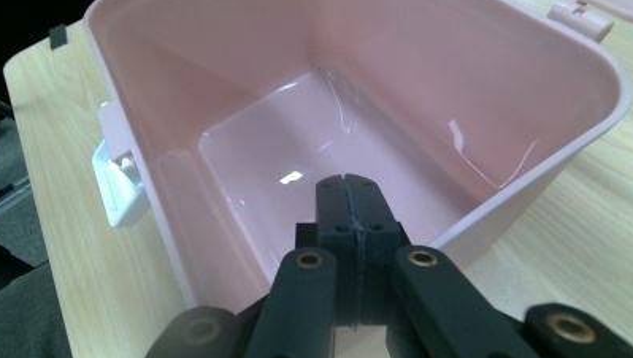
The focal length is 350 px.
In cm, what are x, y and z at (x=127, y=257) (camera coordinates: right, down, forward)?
(-13.9, 5.8, 25.2)

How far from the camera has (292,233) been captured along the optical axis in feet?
0.78

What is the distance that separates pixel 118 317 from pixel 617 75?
28.4cm

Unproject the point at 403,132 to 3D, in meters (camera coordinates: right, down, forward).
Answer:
(0.065, -0.035, 0.259)

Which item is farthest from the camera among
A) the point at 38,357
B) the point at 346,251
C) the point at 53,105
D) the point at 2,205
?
the point at 2,205

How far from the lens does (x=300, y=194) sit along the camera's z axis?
250 millimetres

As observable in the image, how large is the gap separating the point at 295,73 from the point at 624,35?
265 millimetres

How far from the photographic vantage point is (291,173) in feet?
0.85

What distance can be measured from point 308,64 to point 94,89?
0.23 meters

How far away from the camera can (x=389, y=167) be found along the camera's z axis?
0.25m

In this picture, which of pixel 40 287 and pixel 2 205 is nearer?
pixel 40 287

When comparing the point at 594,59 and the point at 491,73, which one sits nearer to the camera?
the point at 594,59

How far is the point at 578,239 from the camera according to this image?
206 mm

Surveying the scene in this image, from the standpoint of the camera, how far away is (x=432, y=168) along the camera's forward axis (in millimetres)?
242

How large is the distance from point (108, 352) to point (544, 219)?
0.29 m

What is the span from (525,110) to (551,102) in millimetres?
20

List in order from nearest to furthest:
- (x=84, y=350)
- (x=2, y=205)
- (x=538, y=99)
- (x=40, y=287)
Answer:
(x=538, y=99) < (x=84, y=350) < (x=40, y=287) < (x=2, y=205)

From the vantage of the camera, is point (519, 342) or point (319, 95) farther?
point (319, 95)

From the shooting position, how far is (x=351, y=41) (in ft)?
0.89

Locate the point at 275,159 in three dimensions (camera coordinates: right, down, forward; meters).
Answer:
(-0.032, -0.015, 0.268)

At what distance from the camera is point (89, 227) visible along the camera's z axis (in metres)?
0.27

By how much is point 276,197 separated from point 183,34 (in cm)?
12.6

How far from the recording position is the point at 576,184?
8.78 inches
